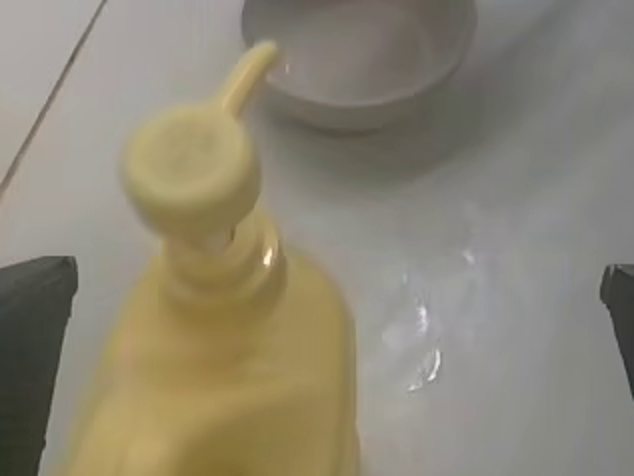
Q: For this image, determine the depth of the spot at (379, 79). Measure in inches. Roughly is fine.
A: 16 in
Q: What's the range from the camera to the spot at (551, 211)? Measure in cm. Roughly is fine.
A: 38 cm
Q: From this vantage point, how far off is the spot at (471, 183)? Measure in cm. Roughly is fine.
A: 39 cm
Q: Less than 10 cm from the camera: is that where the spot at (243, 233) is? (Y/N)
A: N
